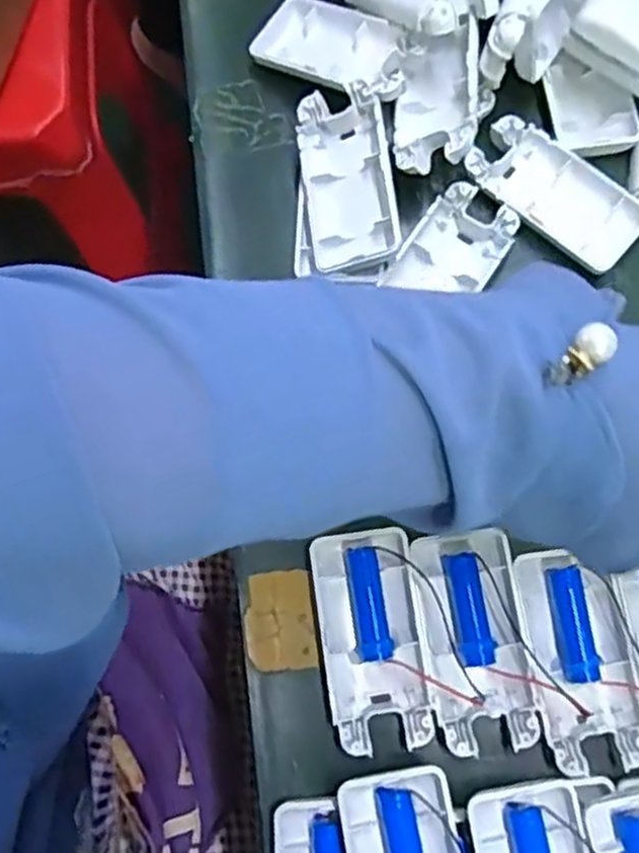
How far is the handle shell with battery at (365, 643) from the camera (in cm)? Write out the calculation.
Edge pixels: (338, 534), (371, 756)
True size: about 10.2 cm
Size in the image = sqrt((371 - 338)^2 + (756 - 534)^2) = 224 px
Focal length: about 770 px
Distance = focal length * true size / size in the image = 770 * 10.2 / 224 = 35.1 cm
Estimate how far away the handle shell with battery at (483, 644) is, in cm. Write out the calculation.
Edge pixels: (435, 537), (474, 757)
True size: about 10.2 cm
Size in the image = sqrt((474 - 435)^2 + (757 - 537)^2) = 223 px
Distance = focal length * true size / size in the image = 770 * 10.2 / 223 = 35.2 cm
